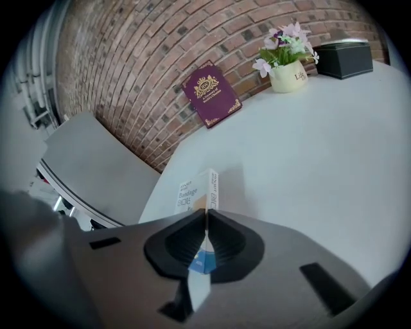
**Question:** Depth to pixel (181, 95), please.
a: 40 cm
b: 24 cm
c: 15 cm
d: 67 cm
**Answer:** a

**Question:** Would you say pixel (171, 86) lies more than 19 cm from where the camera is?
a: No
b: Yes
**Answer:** b

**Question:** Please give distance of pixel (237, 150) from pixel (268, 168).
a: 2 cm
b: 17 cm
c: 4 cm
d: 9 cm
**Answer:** d

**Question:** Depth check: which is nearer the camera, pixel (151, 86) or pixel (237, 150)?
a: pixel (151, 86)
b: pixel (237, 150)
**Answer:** b

